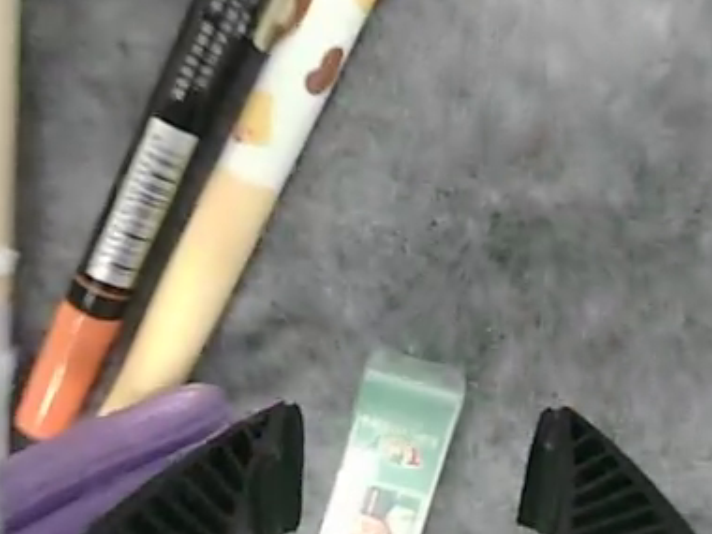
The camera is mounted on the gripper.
Let me check the distance from the patterned pen at (291,77) to the orange-and-black marker at (178,163). Answer in mm. Roughly is fine. Just the number. 25
depth from camera for the orange-and-black marker at (178,163)
Answer in mm. Roughly is fine. Just the number. 144
Distance of the patterned pen at (291,77) from the lens (mm)? Roughly is fine. Just the number. 137
Distance of pixel (180,220) relative to pixel (186,469) (mm)? Roughly is fine. Just the number. 53
